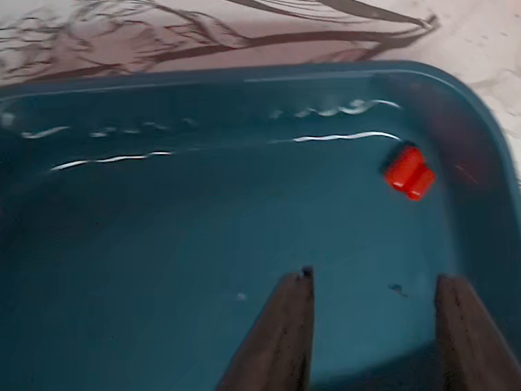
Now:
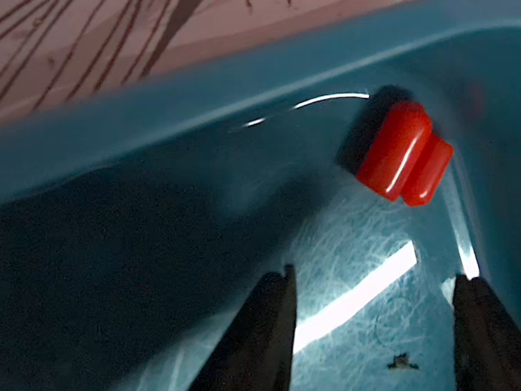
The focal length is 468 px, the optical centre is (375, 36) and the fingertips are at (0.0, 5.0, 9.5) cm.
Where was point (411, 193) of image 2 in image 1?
[409, 190]
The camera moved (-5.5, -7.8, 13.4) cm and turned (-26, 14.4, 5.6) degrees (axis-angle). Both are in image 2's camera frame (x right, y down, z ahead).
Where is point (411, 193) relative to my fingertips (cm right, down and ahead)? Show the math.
Match in image 1: (409, 190)
Lens distortion: small
Without the rotation = (409, 190) rotated by (26, -14.4, -5.6) degrees = (294, -26)
Parallax in y = -26 − 193 = -219 px
Pixels from centre = -26 − 36 = -62 px
Depth = (focal length × move down − pixels from centre × move ahead) / parallax = (468 × (-7.8) − (-62) × 13.4) / (-219) = (-3650.4 − (-830.8)) / (-219) = -2819.6 / (-219) = 12.9 cm
Right of the camera ≈ 1.0 cm
Down from the camera ≈ 4.1 cm
Offset = (right, down, depth) − fingertips = (1.0, 4.1, 12.9) − (0.0, 5.0, 9.5) = (1.0, -0.9, 3.4) cm
Would closing now pinch that exact spot? no
